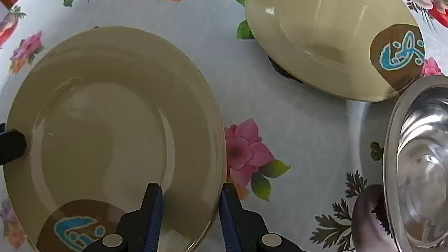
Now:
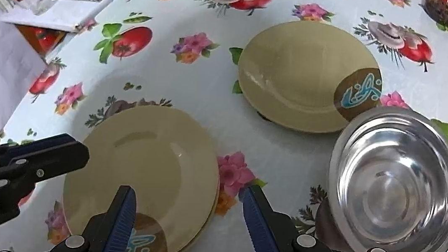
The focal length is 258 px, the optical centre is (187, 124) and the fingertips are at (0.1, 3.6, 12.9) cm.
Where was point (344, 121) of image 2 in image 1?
[388, 86]
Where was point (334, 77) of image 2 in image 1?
[367, 30]
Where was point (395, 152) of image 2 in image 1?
[438, 135]
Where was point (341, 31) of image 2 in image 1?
out of view
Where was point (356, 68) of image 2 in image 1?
[392, 22]
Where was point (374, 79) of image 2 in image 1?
[414, 39]
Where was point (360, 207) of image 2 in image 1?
[404, 202]
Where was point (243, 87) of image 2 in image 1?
[254, 31]
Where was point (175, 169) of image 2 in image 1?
[159, 146]
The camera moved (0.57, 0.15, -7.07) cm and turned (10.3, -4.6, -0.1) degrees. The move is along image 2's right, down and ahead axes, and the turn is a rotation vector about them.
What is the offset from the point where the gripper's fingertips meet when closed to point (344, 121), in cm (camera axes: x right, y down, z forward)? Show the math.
Match in image 1: (388, 86)
Lens distortion: too large to triangulate
Depth by eye ≈ 18.9 cm
Right of the camera ≈ 13.3 cm
Down from the camera ≈ -0.3 cm
From the fingertips = (right, down, depth) − fingertips = (13.3, -0.3, 18.9) − (0.1, 3.6, 12.9) = (13.2, -3.9, 6.0) cm
Would closing now pinch that exact spot? no
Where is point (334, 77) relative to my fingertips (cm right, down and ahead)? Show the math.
Match in image 1: (367, 30)
Lens distortion: too large to triangulate
Depth by eye ≈ 22.5 cm
Right of the camera ≈ 14.8 cm
Down from the camera ≈ -4.7 cm
From the fingertips = (right, down, depth) − fingertips = (14.8, -4.7, 22.5) − (0.1, 3.6, 12.9) = (14.7, -8.3, 9.6) cm
Would closing now pinch that exact spot? no
